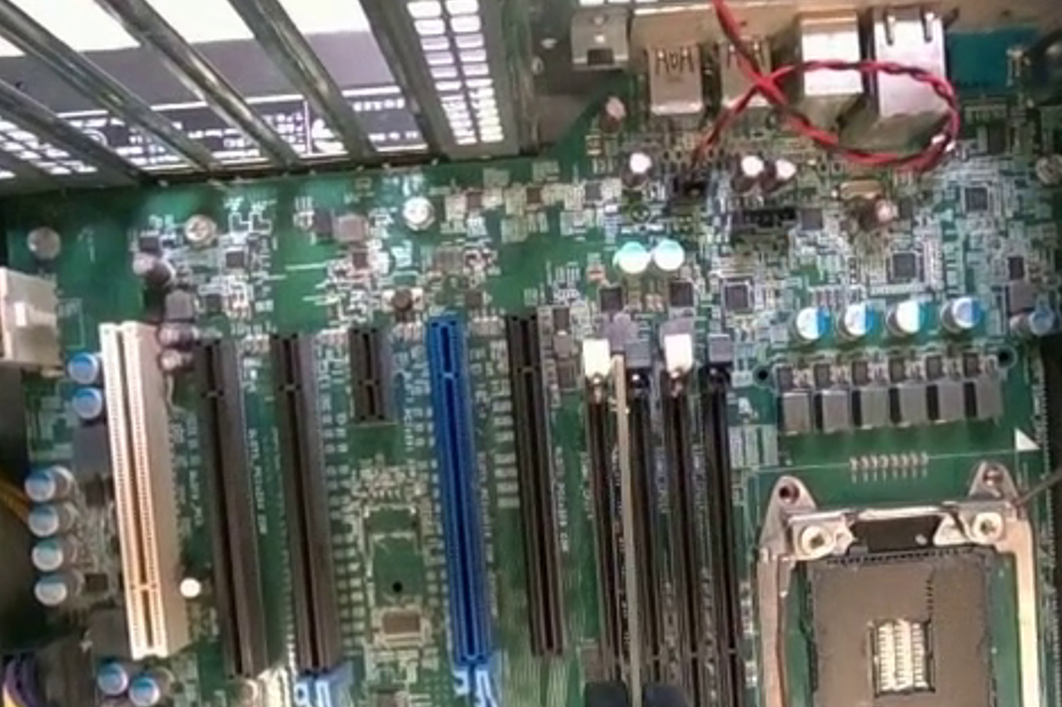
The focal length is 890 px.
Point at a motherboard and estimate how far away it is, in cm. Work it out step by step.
Location: (410, 452)
Edge pixels: (36, 512), (1052, 432)
Apparent size = √((1052 − 36)² + (512 − 432)²) = 1019 px
Physical size ≈ 27.4 cm
Depth = focal length × physical size ÷ apparent size = 890 × 27.4 ÷ 1019 = 23.9 cm
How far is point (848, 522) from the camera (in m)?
0.241
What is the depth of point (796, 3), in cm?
20.4
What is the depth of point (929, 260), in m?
0.241
